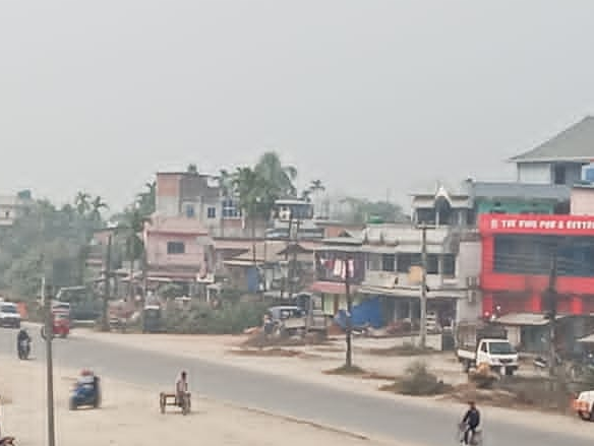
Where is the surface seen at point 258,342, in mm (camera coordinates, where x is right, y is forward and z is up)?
(-1728, 72993, -5435)

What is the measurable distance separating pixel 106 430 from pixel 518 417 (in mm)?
12374

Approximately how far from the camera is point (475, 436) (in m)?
39.4

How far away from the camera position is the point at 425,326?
71.9 meters

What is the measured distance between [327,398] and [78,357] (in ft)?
59.5

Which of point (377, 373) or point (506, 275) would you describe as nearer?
point (377, 373)

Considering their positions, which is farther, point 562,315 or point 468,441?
point 562,315

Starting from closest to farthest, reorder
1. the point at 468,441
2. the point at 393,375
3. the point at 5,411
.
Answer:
the point at 468,441, the point at 5,411, the point at 393,375

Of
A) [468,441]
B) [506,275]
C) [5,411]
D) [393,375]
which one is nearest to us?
[468,441]

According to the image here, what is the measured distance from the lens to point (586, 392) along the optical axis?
156 ft

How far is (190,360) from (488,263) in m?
14.3

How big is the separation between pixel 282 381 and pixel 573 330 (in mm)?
15269

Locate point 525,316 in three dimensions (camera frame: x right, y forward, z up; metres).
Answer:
(9.46, 66.76, -3.87)

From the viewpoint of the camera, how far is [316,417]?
46435 millimetres

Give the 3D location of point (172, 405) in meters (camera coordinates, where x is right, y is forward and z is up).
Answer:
(-3.69, 47.64, -5.42)

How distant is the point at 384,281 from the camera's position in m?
79.0

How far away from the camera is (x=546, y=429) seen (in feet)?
145

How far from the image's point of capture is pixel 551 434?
4286cm

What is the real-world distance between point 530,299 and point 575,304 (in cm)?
265

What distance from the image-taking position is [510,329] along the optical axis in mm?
66418

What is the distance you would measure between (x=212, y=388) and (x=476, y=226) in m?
27.1

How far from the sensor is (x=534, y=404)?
49317 millimetres
